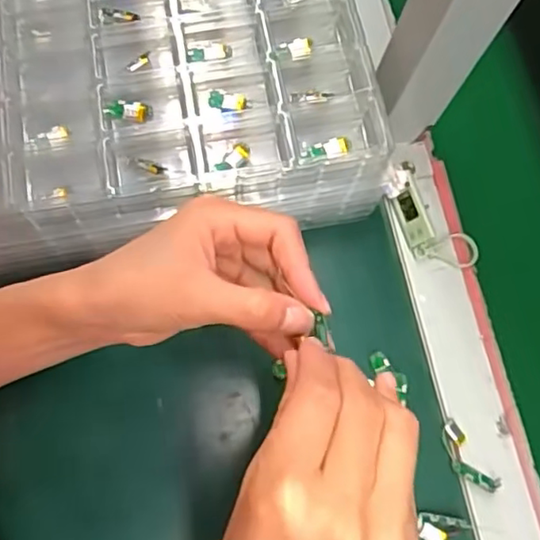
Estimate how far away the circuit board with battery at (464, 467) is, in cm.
38.7
